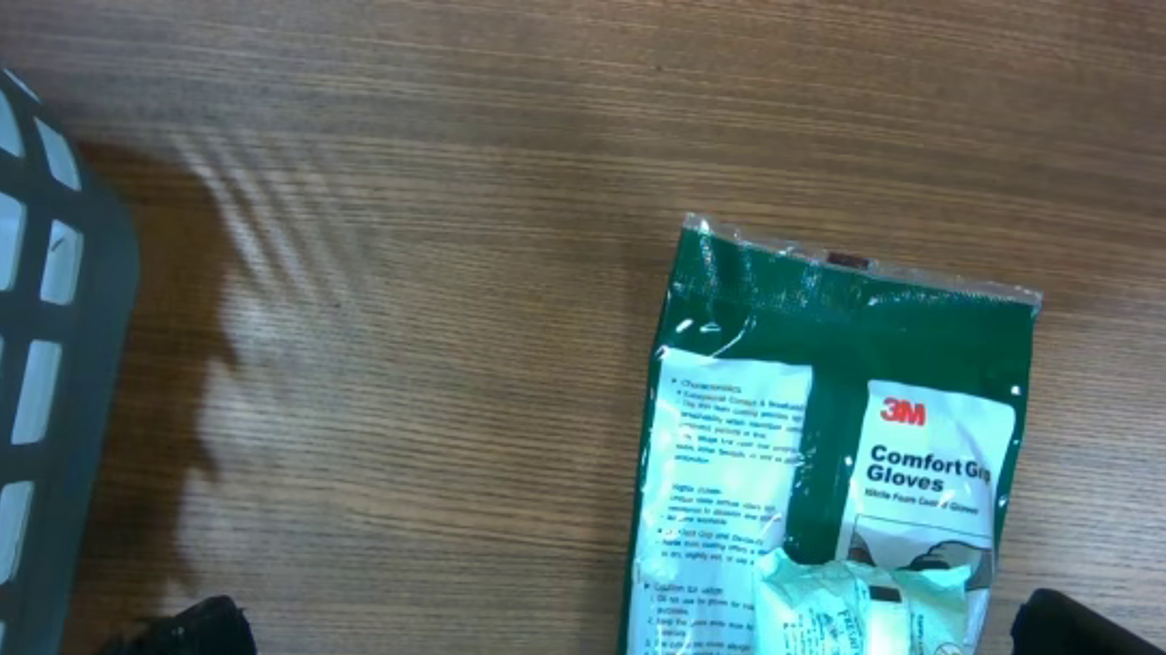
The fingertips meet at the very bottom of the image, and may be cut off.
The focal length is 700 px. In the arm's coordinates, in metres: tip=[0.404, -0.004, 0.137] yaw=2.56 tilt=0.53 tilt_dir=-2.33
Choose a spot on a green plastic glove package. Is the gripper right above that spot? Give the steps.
Green plastic glove package: pixel (842, 364)
Going straight down, the gripper lands at: (604, 513)
Gap right in the picture ≈ 0.079 m
Gap up in the picture ≈ 0.052 m
Picture right, in the arm's axes = (cos(yaw), sin(yaw)) = (cos(2.56), sin(2.56)) = (-0.836, 0.549)
Picture up, in the arm's axes = (-sin(yaw), cos(yaw)) = (-0.549, -0.836)
Move = gap right × picture right + gap up × picture up = 0.079 × (-0.836, 0.549) + 0.052 × (-0.549, -0.836) = (-0.095, 0.000) m
Target = tip + move = (0.404, -0.004) + (-0.095, 0.000) = (0.309, -0.004) m
Distance to move = √((-0.095)² + 0.000²) = 0.095 m
Lined up (within 0.02 m)? 0.095 ≥ 0.02, so no
